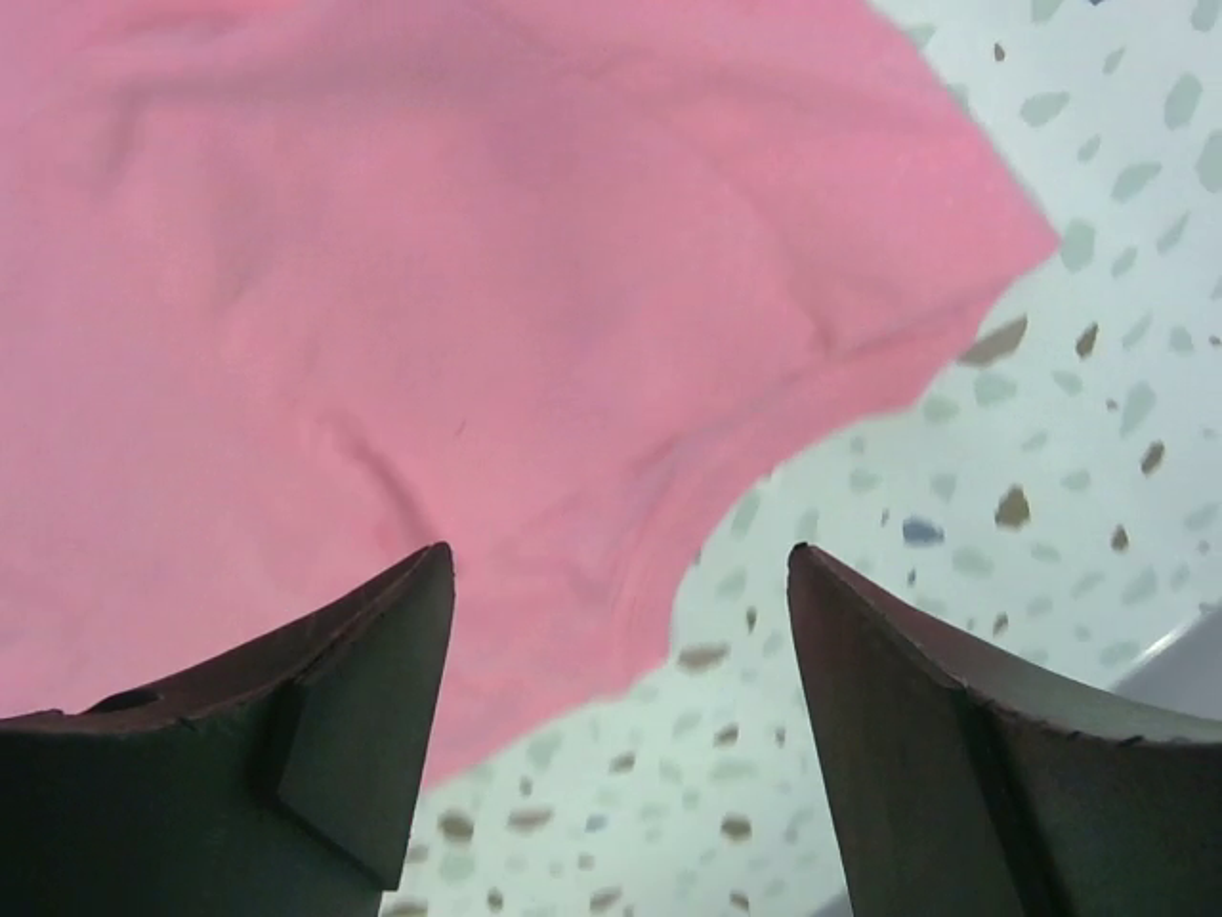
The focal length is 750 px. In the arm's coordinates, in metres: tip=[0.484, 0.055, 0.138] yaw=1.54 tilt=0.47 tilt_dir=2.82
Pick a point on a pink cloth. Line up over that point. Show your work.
Pink cloth: at (375, 277)
Where the gripper would land: (572, 380)
Offset right in the picture ≈ -0.061 m
Offset up in the picture ≈ 0.037 m
Picture right, in the arm's axes = (cos(yaw), sin(yaw)) = (cos(1.54), sin(1.54)) = (0.031, 1.000)
Picture up, in the arm's axes = (-sin(yaw), cos(yaw)) = (-1.000, 0.031)
Move = offset right * picture right + offset up * picture up = -0.061 * (0.031, 1.000) + 0.037 * (-1.000, 0.031) = (-0.039, -0.060) m
Goal = tip + move = (0.484, 0.055) + (-0.039, -0.060) = (0.445, -0.005) m
Distance to move = sqrt((-0.039)^2 + (-0.060)^2) = 0.072 m
Already lined up (within 0.02 m)? 0.072 >= 0.02, so no
